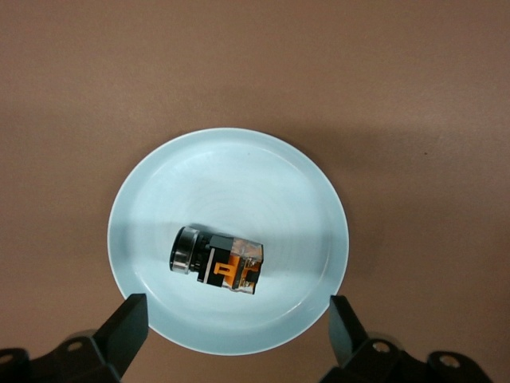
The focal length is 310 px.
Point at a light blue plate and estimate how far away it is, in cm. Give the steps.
Position in the image: (240, 183)
Edges: (107, 241), (347, 241)
Size in the image = 347 - 107 = 240 px
True size: about 18.6 cm
Distance from the camera = focal length * true size / size in the image = 310 * 18.6 / 240 = 24.0 cm
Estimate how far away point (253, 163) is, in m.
0.24
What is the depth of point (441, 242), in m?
0.26
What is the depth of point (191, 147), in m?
0.23
